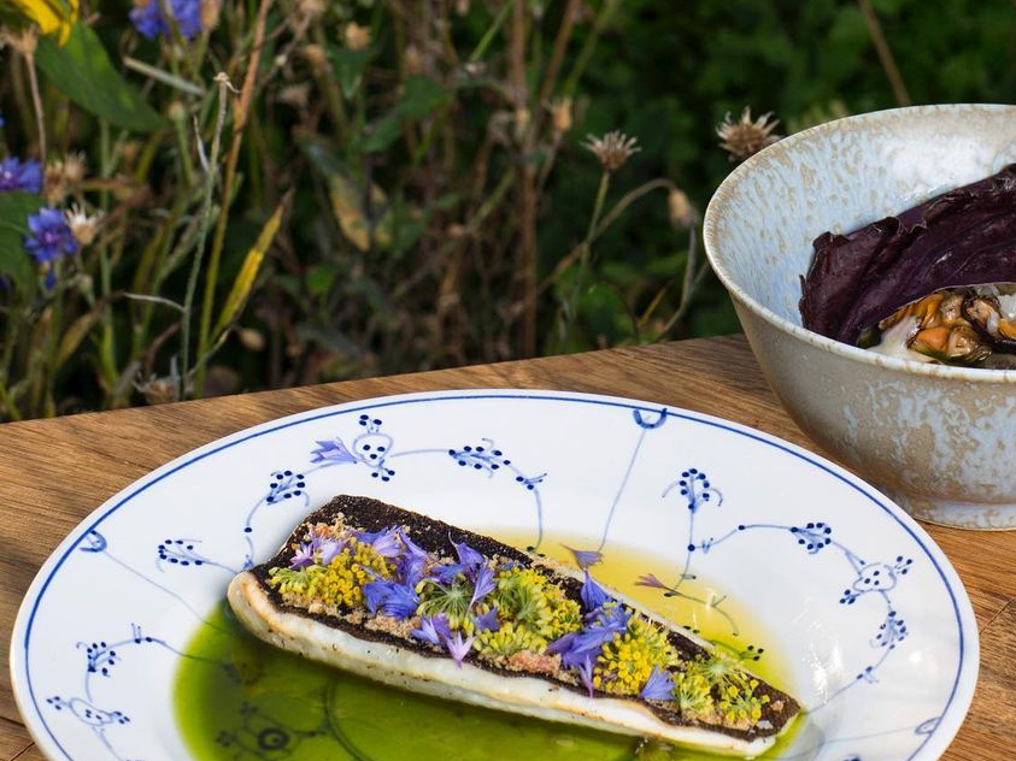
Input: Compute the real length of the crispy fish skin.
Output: approx. 0.148 m
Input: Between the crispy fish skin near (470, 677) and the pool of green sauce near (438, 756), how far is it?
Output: approx. 0.023 m
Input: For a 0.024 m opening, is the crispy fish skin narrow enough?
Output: nope
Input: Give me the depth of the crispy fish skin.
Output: approx. 0.773 m
